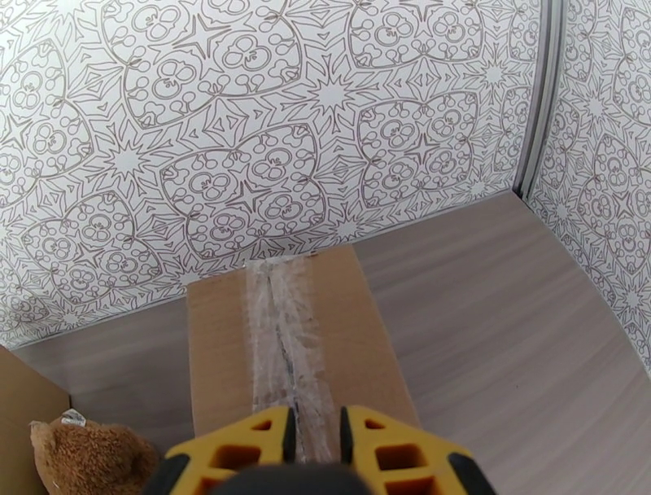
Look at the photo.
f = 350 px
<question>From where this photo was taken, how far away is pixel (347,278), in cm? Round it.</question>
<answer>24 cm.</answer>
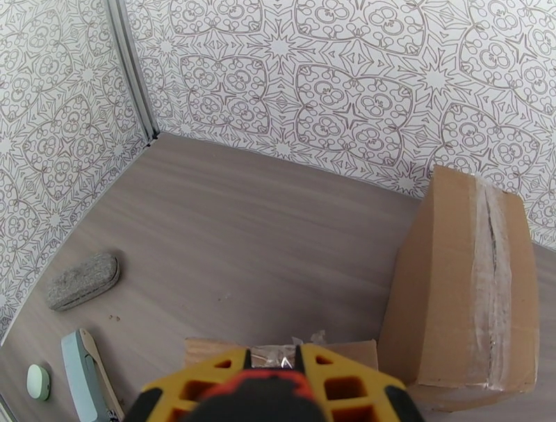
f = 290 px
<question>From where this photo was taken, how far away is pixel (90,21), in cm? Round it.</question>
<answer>38 cm.</answer>
